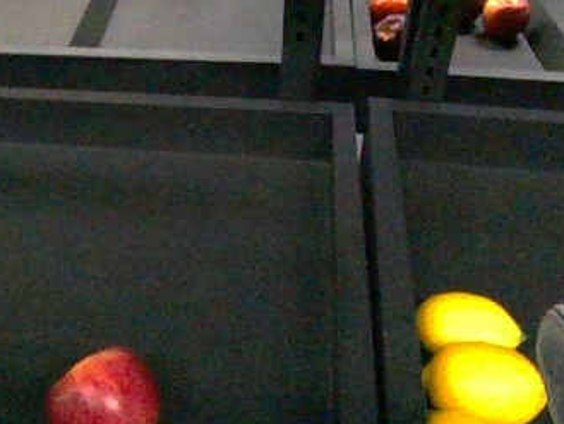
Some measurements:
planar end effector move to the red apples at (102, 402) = left 3.2 inches and down 12.6 inches
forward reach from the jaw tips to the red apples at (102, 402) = 10.5 inches
